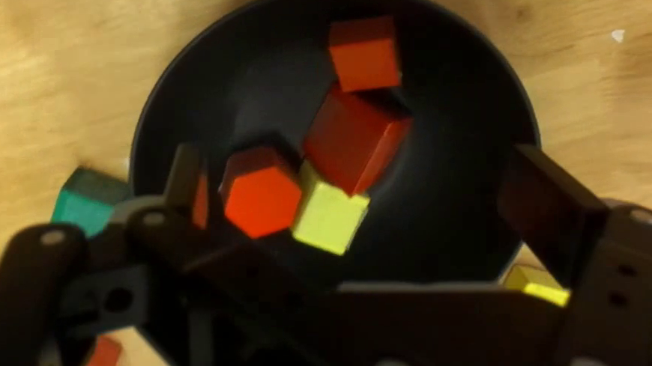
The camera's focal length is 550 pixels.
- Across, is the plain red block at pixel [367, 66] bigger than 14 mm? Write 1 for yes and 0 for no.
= 1
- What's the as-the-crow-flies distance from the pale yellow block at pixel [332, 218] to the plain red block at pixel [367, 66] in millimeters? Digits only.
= 77
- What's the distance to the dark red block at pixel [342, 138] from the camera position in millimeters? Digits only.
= 270
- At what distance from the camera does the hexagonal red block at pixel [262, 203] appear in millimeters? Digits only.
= 269
